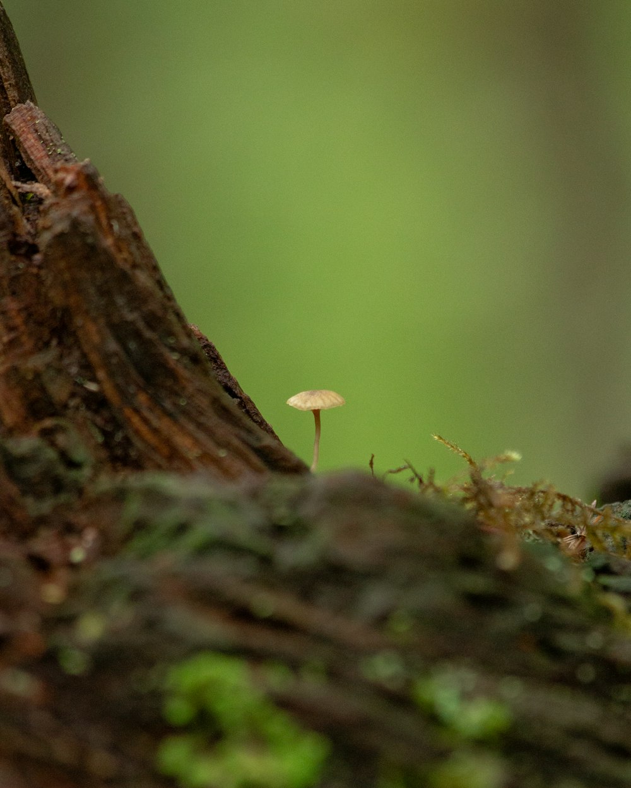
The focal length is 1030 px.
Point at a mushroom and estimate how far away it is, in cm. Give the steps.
Location: (315, 407)
Edges: (314, 469), (316, 389)
Size in the image = sqrt((316 - 314)^2 + (469 - 389)^2) = 80 px
True size ≈ 1.6 cm
Distance = focal length * true size / size in the image = 1030 * 1.6 / 80 = 20.6 cm
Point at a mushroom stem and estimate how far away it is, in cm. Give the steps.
Location: (316, 440)
Edges: (314, 469), (317, 410)
Size in the image = sqrt((317 - 314)^2 + (469 - 410)^2) = 59 px
True size ≈ 1.1 cm
Distance = focal length * true size / size in the image = 1030 * 1.1 / 59 = 19.2 cm
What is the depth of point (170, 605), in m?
0.11
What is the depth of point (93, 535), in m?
0.12
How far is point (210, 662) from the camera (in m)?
0.11
